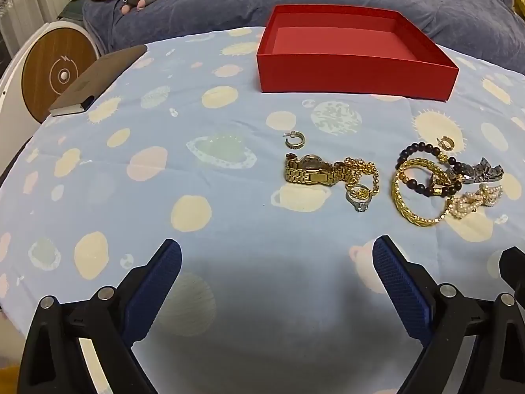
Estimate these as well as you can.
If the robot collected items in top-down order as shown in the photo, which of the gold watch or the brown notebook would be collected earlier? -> the brown notebook
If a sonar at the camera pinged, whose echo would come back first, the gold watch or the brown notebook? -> the gold watch
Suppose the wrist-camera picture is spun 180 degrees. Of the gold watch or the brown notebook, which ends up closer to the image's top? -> the gold watch
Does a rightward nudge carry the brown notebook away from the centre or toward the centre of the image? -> toward the centre
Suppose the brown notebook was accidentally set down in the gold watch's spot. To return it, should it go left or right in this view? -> left
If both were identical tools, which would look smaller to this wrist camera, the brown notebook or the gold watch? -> the brown notebook
